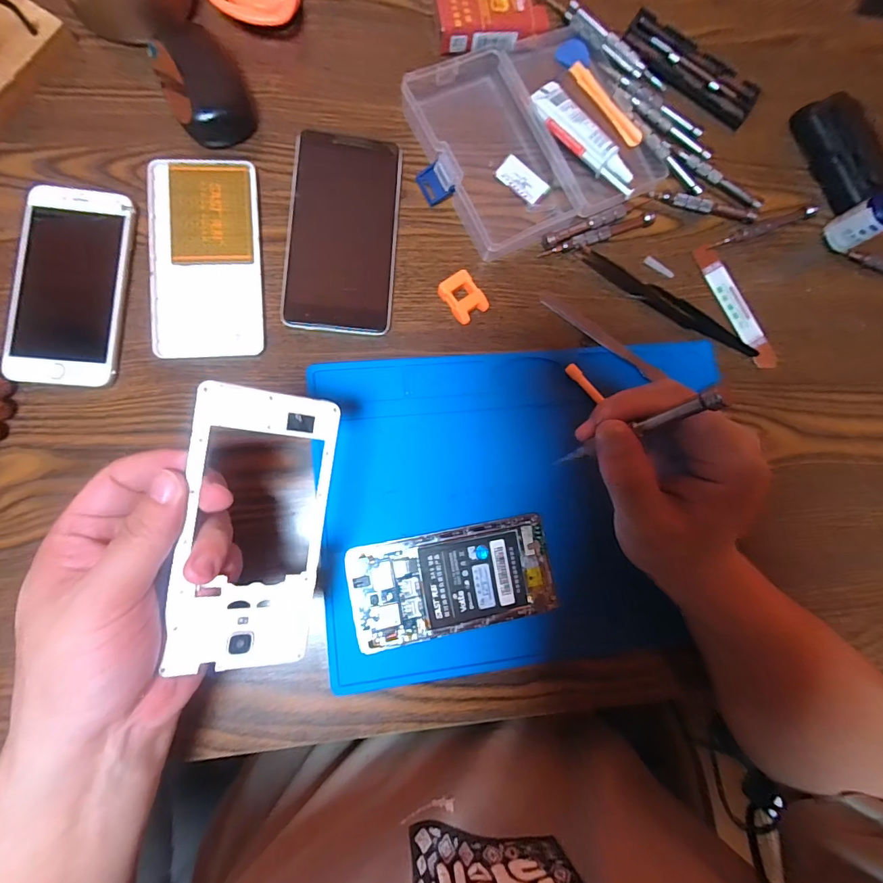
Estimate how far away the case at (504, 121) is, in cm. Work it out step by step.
Opposite edges: (442, 59), (538, 245)
True size parallel to the image plane ≈ 16.4 cm
Size in the image = √((538 − 442)² + (245 − 59)²) = 209 px
Focal length ≈ 430 px
Distance = focal length × true size / size in the image = 430 × 16.4 / 209 = 33.7 cm
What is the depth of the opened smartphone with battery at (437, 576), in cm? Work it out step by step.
Opposite edges: (350, 603), (549, 563)
True size parallel to the image plane ≈ 14.4 cm
Size in the image = √((549 − 350)² + (603 − 563)²) = 203 px
Distance = focal length × true size / size in the image = 430 × 14.4 / 203 = 30.5 cm
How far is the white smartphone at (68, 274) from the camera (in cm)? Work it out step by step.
Opposite edges: (80, 188), (56, 385)
True size parallel to the image plane ≈ 13.5 cm
Size in the image = √((80 − 56)² + (385 − 188)²) = 198 px
Distance = focal length × true size / size in the image = 430 × 13.5 / 198 = 29.3 cm
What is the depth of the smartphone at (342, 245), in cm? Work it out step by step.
Opposite edges: (349, 135), (332, 331)
True size parallel to the image plane ≈ 14.6 cm
Size in the image = √((349 − 332)² + (331 − 135)²) = 197 px
Distance = focal length × true size / size in the image = 430 × 14.6 / 197 = 31.9 cm
